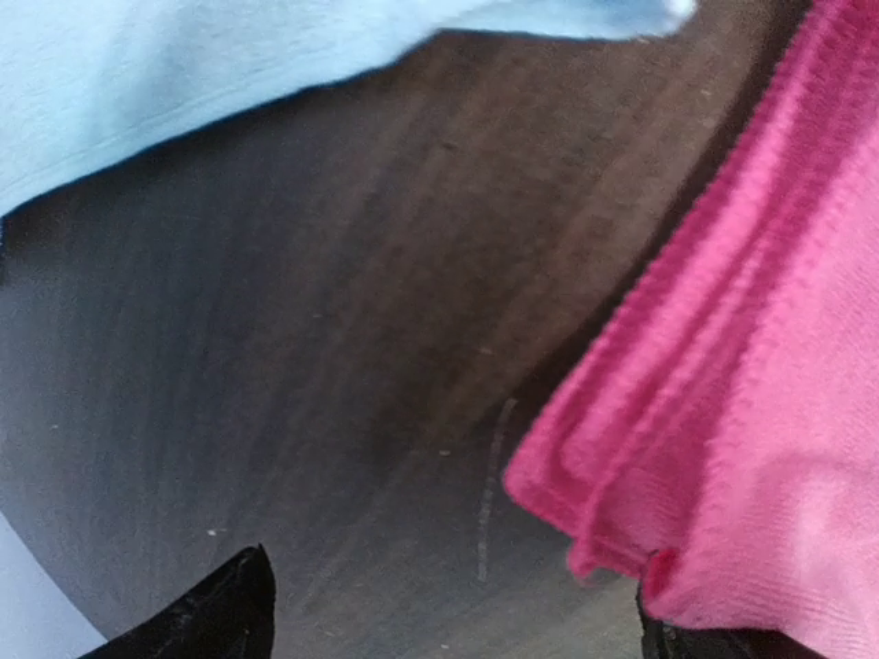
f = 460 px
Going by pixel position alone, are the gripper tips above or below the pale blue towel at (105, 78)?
below
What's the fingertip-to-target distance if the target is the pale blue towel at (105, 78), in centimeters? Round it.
15cm
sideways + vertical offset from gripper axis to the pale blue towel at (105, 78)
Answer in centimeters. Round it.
9cm left and 11cm up
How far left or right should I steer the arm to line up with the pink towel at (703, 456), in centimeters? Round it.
4cm right
